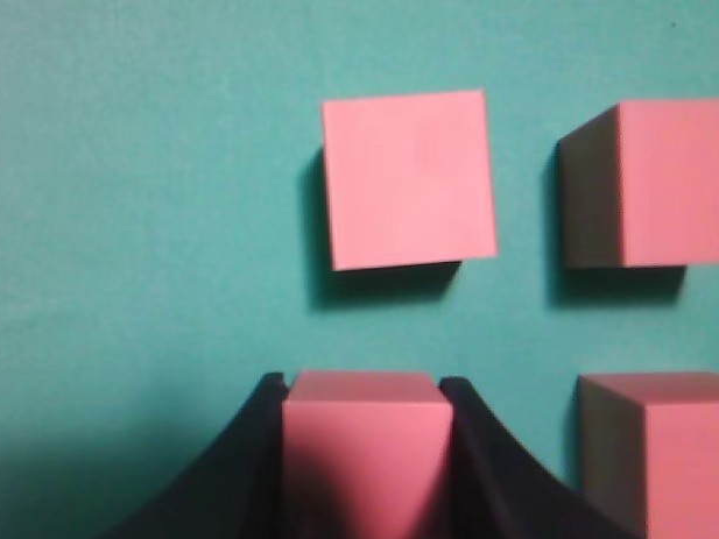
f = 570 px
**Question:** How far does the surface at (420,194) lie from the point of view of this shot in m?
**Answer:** 0.104 metres.

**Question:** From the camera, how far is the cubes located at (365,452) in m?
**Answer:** 0.102 metres.

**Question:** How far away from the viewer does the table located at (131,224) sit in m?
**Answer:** 0.131 metres.

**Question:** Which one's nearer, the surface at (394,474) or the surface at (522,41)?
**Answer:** The surface at (394,474).

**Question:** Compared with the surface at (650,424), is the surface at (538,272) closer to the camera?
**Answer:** No.

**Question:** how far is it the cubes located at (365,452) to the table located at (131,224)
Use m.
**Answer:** 0.074 metres.

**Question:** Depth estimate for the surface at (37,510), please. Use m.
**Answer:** 0.132 metres.

